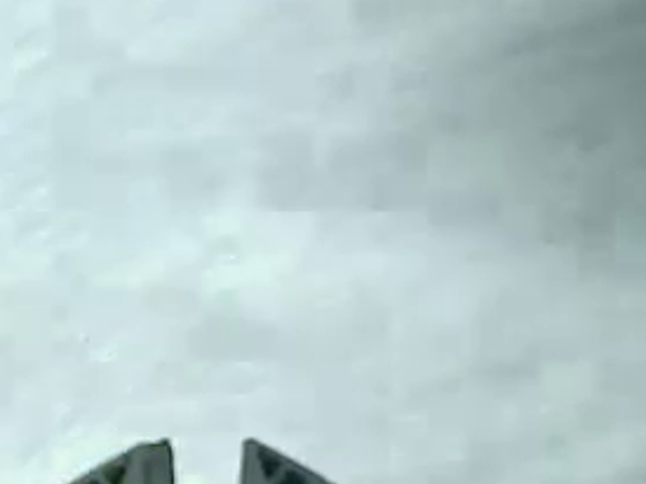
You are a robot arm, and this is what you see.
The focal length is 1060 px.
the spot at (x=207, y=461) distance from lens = 26 cm
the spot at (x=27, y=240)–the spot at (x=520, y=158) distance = 12 cm
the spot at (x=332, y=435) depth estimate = 26 cm
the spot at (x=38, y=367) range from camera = 26 cm
